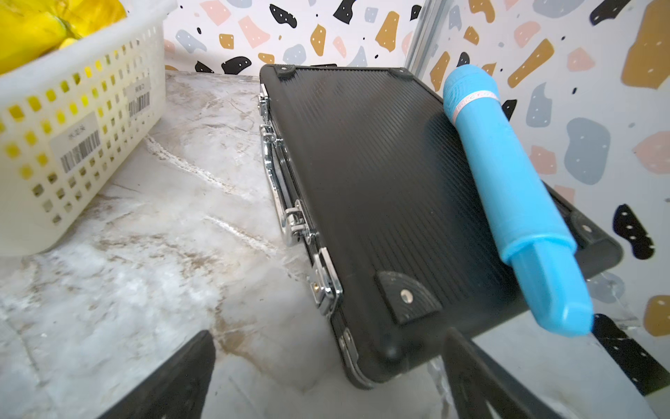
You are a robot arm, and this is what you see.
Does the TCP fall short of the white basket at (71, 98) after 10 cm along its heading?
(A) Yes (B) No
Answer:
(B) No
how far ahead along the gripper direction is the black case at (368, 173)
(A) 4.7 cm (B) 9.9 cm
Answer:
(B) 9.9 cm
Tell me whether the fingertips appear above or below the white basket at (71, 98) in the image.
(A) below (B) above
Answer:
(A) below
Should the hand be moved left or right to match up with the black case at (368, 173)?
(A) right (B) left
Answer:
(A) right
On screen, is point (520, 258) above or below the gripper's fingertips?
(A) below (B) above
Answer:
(B) above
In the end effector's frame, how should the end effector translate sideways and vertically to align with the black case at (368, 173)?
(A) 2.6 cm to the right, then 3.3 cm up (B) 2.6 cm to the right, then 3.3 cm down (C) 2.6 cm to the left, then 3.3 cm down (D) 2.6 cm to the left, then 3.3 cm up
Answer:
(A) 2.6 cm to the right, then 3.3 cm up
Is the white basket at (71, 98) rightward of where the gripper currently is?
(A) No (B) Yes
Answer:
(A) No
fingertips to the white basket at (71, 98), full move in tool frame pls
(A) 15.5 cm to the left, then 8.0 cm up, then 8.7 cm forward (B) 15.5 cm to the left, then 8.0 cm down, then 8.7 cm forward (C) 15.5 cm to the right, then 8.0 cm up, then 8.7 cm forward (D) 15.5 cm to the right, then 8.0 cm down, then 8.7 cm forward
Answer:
(A) 15.5 cm to the left, then 8.0 cm up, then 8.7 cm forward
